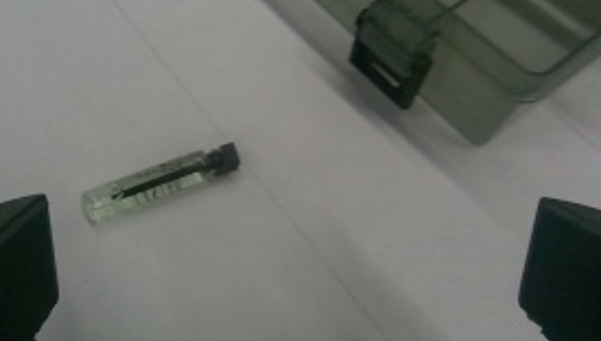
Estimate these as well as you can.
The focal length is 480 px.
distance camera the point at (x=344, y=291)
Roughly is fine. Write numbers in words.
fourteen centimetres

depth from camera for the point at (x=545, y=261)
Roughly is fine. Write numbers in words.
nine centimetres

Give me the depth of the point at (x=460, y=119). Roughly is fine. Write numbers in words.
sixteen centimetres

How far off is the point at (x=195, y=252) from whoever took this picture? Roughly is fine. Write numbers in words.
fifteen centimetres

